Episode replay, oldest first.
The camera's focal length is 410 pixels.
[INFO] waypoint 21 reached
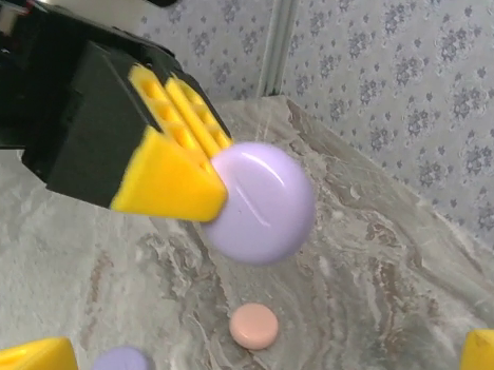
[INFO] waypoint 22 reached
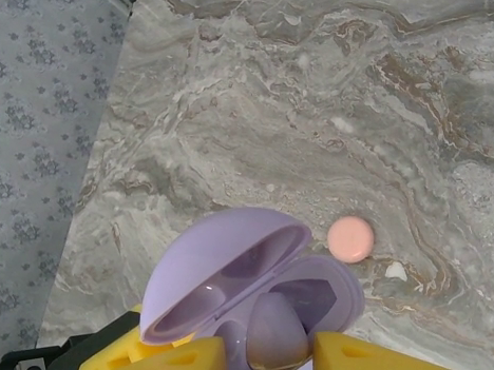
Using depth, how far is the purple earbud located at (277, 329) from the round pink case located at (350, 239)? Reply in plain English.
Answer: About 34.8 cm, straight-line.
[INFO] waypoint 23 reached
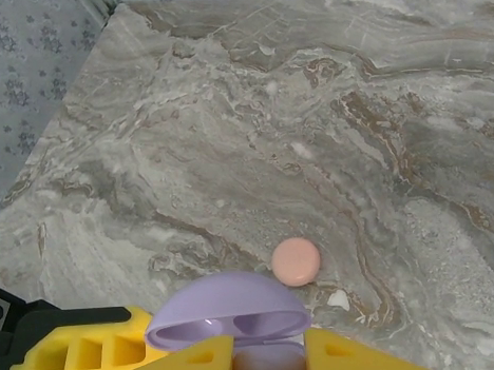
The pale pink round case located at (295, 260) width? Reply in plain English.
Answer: My estimate is 4.9 cm.
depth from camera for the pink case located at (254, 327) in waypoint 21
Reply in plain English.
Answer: Around 40.6 cm.
